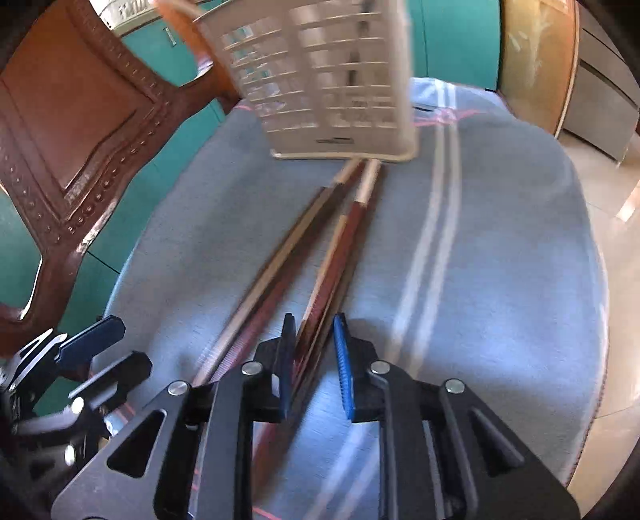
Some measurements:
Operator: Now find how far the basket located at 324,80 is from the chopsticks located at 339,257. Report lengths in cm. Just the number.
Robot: 11.8
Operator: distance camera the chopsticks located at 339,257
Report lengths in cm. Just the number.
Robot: 14.2
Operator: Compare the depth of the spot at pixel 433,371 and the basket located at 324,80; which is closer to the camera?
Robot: spot at pixel 433,371
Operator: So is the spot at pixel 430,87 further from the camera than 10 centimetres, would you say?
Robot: Yes.
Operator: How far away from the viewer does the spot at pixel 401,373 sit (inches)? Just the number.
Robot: 2.9
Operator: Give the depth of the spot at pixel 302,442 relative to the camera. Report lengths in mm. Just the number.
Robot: 98
